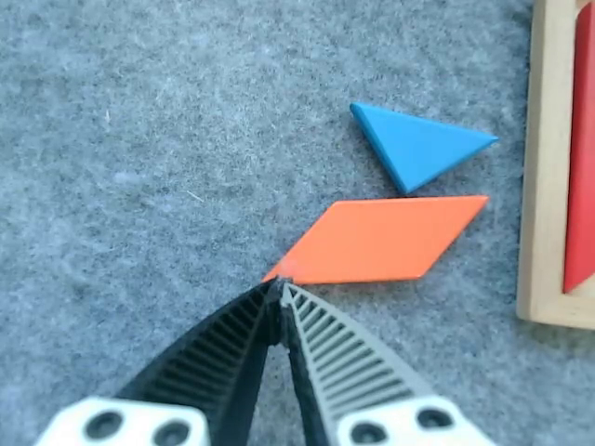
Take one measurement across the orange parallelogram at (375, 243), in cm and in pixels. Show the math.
Actual span: about 2.5 cm
Opposite edges: (374, 199), (377, 280)
Apparent span = sqrt((377 - 374)^2 + (280 - 199)^2) = 81 px
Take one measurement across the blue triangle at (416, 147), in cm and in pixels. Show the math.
Actual span: about 2.4 cm
Opposite edges: (405, 193), (424, 118)
Apparent span = sqrt((424 - 405)^2 + (193 - 118)^2) = 77 px
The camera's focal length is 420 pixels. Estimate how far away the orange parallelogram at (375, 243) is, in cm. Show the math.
Depth = focal length * actual span / apparent span = 420 * 2.5 / 81 = 13.0 cm
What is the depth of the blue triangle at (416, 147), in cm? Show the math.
Depth = focal length * actual span / apparent span = 420 * 2.4 / 77 = 13.1 cm
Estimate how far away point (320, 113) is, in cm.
14.1
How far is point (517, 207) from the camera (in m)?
0.14
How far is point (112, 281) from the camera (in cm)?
13.5
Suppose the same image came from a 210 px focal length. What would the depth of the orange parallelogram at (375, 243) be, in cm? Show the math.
Depth = focal length * actual span / apparent span = 210 * 2.5 / 81 = 6.5 cm
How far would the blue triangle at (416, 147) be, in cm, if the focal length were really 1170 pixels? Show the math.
Depth = focal length * actual span / apparent span = 1170 * 2.4 / 77 = 36.5 cm
